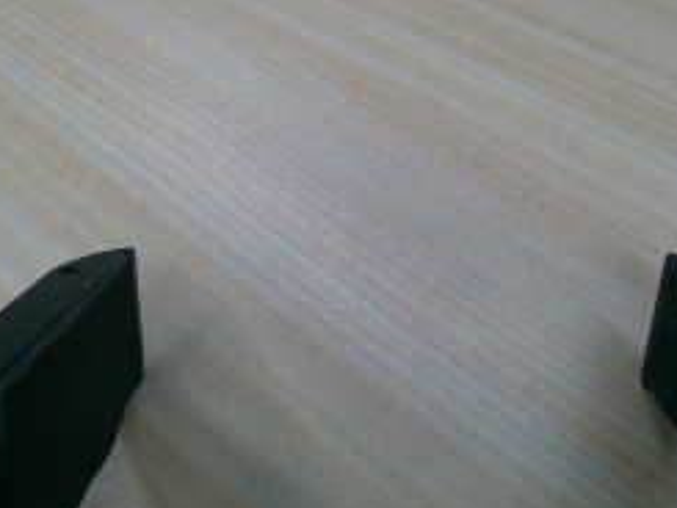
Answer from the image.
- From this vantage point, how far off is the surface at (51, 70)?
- ~133 mm.
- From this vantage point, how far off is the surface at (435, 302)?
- ~110 mm.
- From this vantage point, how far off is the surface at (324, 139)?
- ~125 mm.
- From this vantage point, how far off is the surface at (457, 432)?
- ~100 mm.
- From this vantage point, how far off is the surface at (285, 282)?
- ~112 mm.
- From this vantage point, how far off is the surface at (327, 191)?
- ~120 mm.
